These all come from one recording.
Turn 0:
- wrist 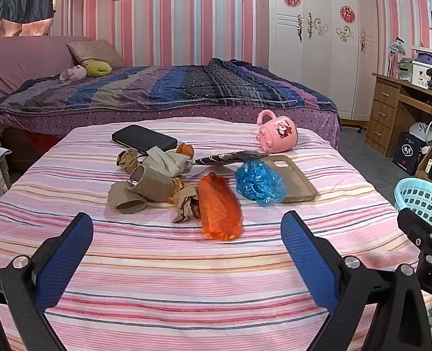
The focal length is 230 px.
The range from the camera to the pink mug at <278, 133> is 47.3 cm.
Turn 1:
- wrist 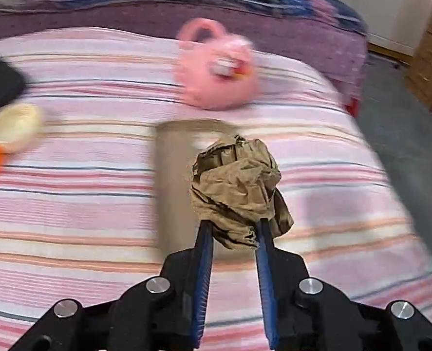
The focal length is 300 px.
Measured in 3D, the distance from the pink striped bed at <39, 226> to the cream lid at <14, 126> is 13.3 cm.
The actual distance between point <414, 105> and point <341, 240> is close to 192.0 cm.
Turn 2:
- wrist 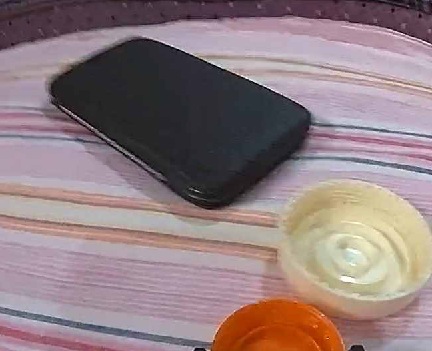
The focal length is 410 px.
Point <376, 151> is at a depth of 20.4 cm.
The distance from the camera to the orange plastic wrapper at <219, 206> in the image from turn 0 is 30.7 cm.
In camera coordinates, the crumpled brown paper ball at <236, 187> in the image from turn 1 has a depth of 11.5 cm.
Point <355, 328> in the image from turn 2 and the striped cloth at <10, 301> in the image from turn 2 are 13.0 cm apart.
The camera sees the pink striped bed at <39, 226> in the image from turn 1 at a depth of 19.5 cm.
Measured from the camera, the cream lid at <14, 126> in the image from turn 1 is 26.0 cm away.
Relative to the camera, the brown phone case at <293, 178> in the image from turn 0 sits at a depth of 41.1 cm.
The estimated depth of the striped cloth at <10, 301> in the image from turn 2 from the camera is 14.1 cm.
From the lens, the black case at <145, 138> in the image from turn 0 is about 49.9 cm away.
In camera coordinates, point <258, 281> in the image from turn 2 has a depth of 14.7 cm.
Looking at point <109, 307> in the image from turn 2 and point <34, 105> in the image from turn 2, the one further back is point <34, 105> in the image from turn 2.
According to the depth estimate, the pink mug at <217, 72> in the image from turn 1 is 28.0 cm from the camera.
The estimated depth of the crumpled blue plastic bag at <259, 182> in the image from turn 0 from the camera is 32.6 cm.
